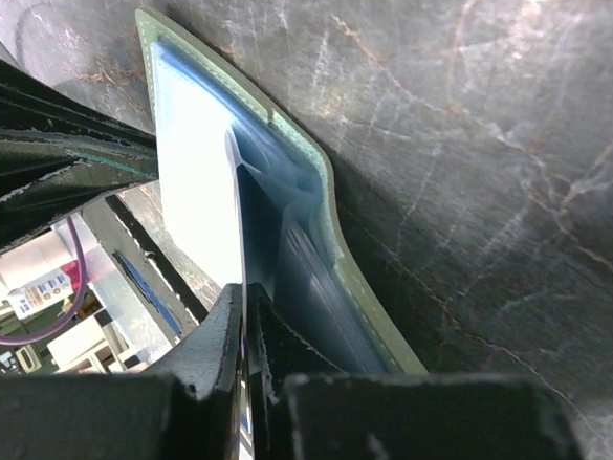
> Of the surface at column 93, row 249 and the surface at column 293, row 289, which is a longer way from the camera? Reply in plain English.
The surface at column 93, row 249 is further away.
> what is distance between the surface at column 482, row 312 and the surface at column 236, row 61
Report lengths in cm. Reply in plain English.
8.2 cm
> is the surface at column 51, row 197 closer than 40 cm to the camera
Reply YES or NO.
YES
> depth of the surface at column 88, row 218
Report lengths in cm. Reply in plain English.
Somewhere near 40.8 cm.
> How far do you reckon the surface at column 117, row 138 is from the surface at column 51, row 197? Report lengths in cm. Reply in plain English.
It comes to 3.7 cm.
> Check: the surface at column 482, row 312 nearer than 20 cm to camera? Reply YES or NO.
YES
